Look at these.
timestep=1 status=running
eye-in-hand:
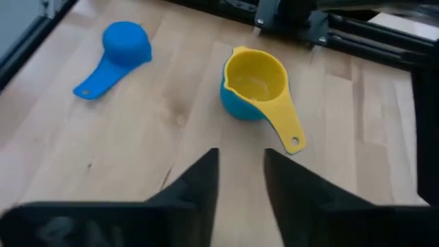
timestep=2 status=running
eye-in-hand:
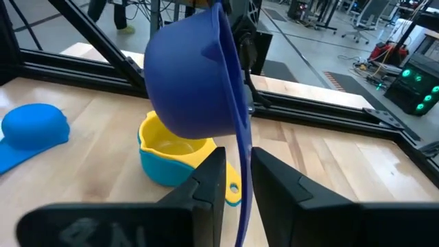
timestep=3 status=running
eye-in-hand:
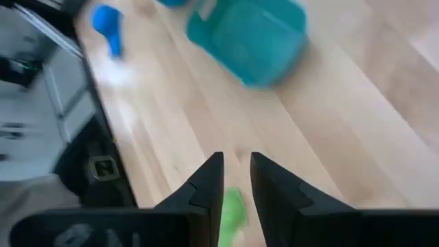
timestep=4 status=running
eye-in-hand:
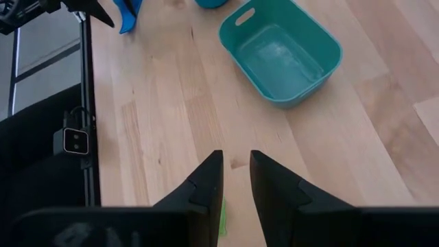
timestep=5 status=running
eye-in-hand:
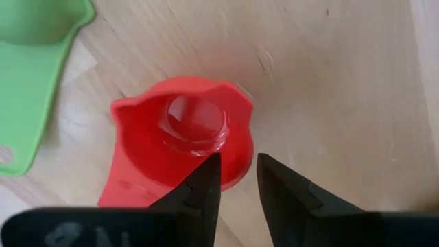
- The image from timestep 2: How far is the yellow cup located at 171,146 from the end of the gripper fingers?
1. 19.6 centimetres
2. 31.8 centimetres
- 1.
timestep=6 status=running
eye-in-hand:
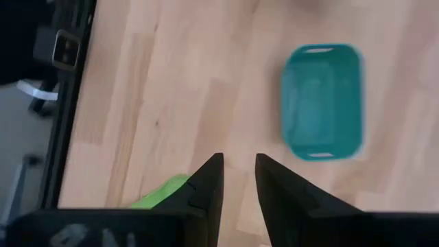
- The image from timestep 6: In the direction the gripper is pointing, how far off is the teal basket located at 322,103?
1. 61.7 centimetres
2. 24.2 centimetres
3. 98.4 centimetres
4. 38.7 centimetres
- 2.
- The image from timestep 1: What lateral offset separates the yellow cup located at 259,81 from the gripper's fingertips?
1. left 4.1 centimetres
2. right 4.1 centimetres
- 2.
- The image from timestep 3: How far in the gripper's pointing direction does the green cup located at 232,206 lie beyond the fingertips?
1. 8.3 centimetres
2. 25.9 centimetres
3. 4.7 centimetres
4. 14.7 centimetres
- 4.
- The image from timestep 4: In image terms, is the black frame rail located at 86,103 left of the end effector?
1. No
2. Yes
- 2.
